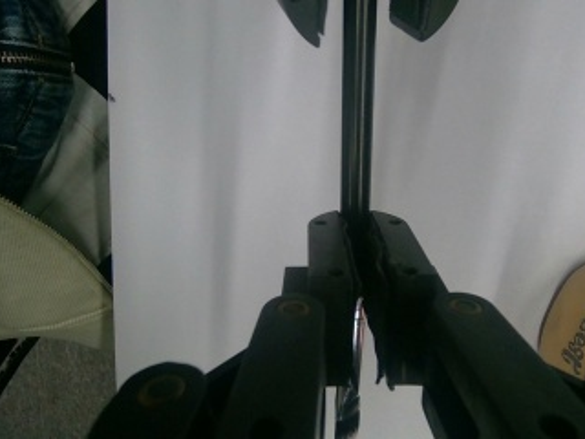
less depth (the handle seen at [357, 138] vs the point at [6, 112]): the handle seen at [357, 138]
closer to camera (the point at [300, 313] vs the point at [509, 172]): the point at [300, 313]
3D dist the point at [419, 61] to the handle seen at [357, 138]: 12.6 cm
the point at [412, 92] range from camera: 18.7 cm
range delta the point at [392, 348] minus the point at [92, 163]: -21.2 cm
